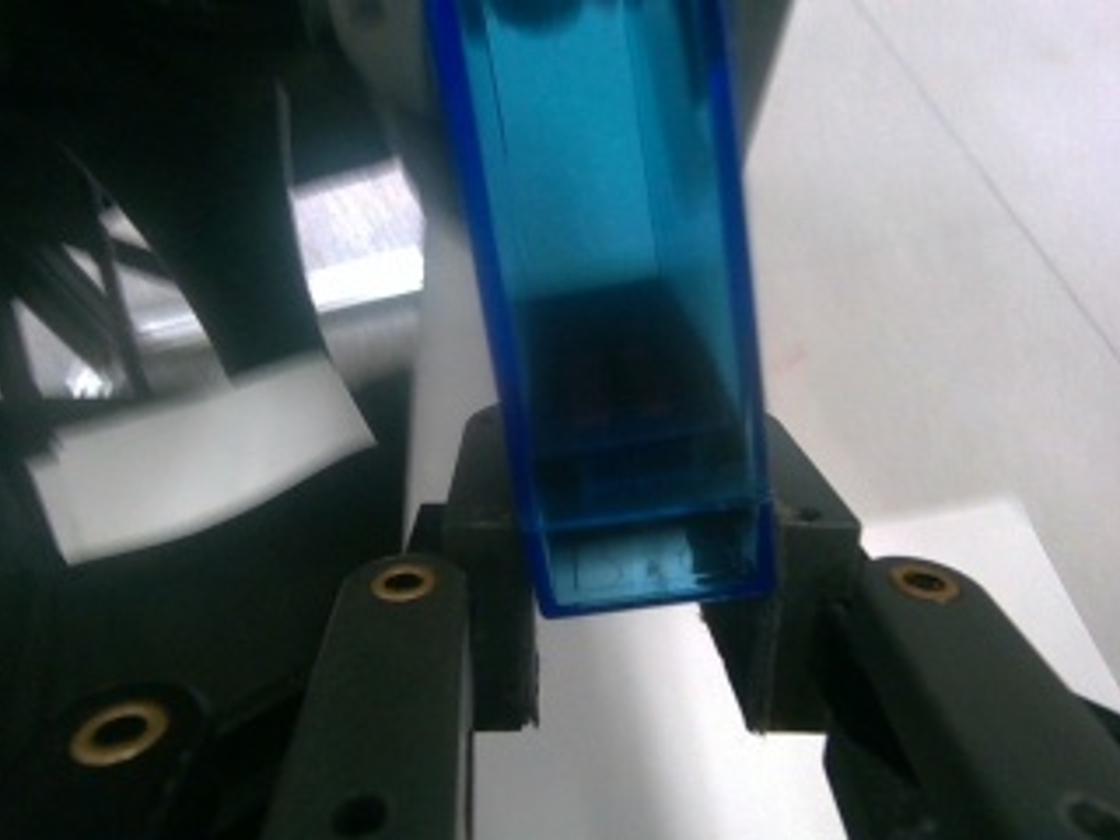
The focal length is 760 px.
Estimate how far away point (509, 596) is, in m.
0.079
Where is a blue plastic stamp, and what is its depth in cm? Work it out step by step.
Position in the image: (589, 99)
Opposite edges: (483, 309), (751, 283)
Apparent size = sqrt((751 - 483)^2 + (309 - 283)^2) = 269 px
Real size: about 2.5 cm
Depth = focal length * real size / apparent size = 760 * 2.5 / 269 = 7.1 cm
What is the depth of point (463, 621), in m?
0.067
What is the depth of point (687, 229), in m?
0.069
